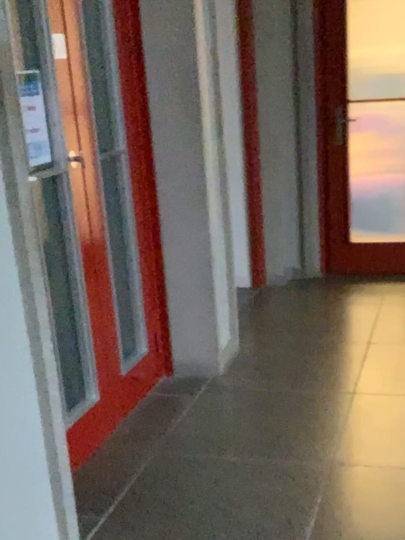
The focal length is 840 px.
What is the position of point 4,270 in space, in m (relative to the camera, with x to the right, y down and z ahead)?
(-0.49, 0.00, 2.14)

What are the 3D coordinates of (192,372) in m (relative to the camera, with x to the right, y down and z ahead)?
(-0.05, 0.48, 3.92)

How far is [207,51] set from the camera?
3.76 meters

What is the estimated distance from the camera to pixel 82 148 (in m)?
3.16

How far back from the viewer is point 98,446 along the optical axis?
323 centimetres

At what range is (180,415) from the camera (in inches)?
138

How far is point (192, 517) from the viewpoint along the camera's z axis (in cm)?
268

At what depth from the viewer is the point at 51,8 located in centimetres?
294

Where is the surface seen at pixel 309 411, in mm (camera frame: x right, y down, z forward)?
(443, 585, 3416)

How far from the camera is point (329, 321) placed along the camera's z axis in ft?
15.1

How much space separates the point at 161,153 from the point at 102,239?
51 centimetres

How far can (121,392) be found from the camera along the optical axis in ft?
11.3

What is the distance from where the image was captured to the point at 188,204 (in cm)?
377
